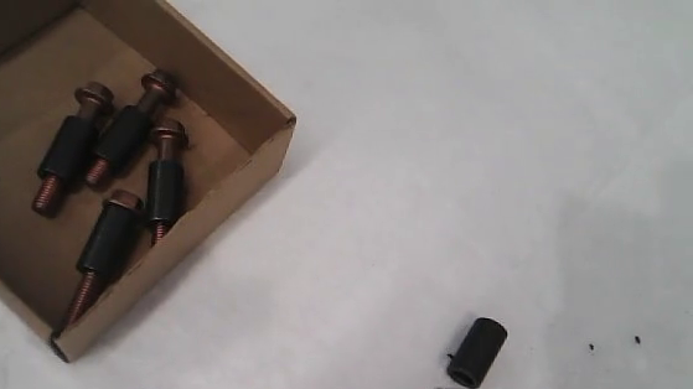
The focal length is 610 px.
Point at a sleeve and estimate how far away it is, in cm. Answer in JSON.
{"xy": [479, 353], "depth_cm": 31.1}
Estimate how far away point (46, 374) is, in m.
0.276
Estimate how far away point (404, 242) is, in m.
0.341
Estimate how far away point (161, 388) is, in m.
0.285
